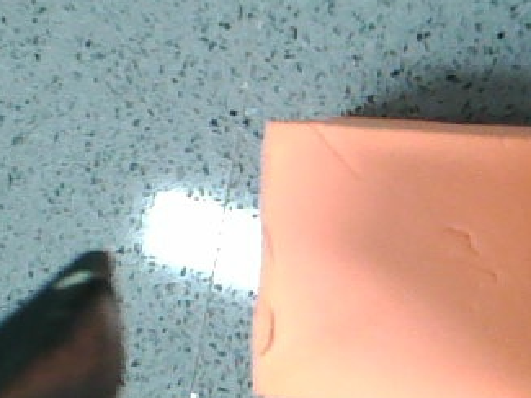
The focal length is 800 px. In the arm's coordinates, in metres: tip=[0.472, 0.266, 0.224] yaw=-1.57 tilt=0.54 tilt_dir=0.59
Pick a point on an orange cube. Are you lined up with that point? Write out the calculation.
Orange cube: pixel (410, 266)
Spot straight below the gripper: (439, 262)
Error right in the picture ~ -0.006 m
Error up in the picture ~ -0.001 m
Picture right, in the arm's axes = (cos(yaw), sin(yaw)) = (cos(-1.57), sin(-1.57)) = (0.001, -1.000)
Picture up, in the arm's axes = (-sin(yaw), cos(yaw)) = (1.000, 0.001)
Move = error right * picture right + error up * picture up = -0.006 * (0.001, -1.000) + (-0.001) * (1.000, 0.001) = (-0.001, 0.006) m
Goal = tip + move = (0.472, 0.266) + (-0.001, 0.006) = (0.471, 0.272) m
Distance to move = sqrt((-0.001)**2 + 0.006**2) = 0.006 m
Lined up (within 0.02 m)? 0.006 < 0.02, so yes
